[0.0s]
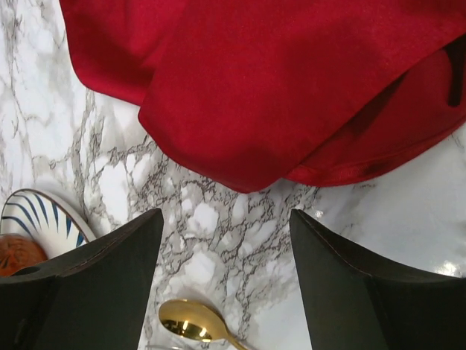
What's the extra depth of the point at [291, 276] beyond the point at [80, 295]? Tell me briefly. Roughly 0.116 m farther from the camera.
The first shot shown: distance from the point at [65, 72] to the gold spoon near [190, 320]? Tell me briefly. ~0.236 m
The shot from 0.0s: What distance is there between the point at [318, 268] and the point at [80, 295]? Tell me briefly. Close to 0.070 m.
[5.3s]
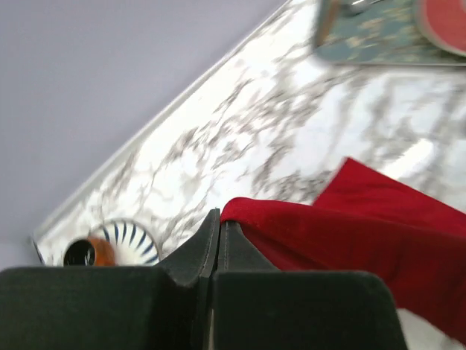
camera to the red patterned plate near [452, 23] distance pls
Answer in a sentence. The red patterned plate near [452, 23] sits about 0.488 m away.
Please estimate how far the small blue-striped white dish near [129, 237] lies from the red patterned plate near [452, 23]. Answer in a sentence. It's about 0.688 m.
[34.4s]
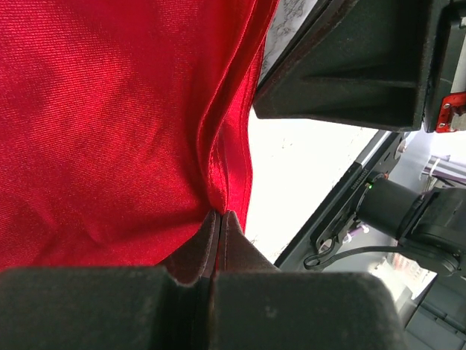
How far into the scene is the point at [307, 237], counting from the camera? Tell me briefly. About 0.325 m.
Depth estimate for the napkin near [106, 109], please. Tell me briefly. Depth: 0.115 m.
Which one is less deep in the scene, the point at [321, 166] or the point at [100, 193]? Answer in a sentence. Pretty sure it's the point at [100, 193].
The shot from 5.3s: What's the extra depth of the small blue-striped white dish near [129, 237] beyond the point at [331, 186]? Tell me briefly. Roughly 0.078 m.
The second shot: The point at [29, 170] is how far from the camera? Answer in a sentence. I'd say 0.547 m.
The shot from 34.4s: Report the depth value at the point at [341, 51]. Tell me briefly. Somewhere near 0.117 m.
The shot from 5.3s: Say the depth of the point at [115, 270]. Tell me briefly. 0.033 m or so.
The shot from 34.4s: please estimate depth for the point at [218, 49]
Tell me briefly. 0.134 m from the camera.
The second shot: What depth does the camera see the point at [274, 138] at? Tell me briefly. Maybe 0.543 m.
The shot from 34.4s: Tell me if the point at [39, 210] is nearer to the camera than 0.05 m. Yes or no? no
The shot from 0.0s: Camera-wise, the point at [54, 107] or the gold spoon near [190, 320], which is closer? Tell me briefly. The gold spoon near [190, 320].
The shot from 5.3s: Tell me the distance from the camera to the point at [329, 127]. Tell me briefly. Depth: 0.517 m.
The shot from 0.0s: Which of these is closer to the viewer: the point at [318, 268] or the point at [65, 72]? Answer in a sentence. It looks like the point at [318, 268] is nearer.
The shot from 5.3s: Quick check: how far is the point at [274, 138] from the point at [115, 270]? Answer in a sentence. The distance is about 0.523 m.
